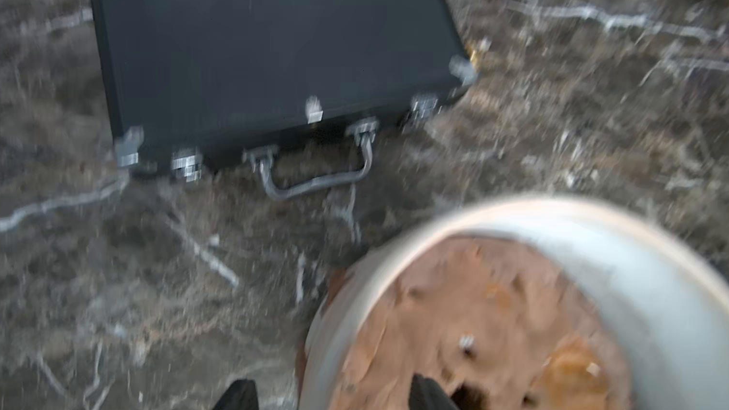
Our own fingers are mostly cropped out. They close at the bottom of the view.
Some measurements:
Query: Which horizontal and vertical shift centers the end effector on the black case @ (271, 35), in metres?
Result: left 0.05m; up 0.09m
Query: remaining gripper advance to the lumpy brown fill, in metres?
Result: 0.07m
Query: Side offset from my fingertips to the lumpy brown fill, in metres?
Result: right 0.08m
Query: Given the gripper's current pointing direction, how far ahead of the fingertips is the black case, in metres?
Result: 0.24m
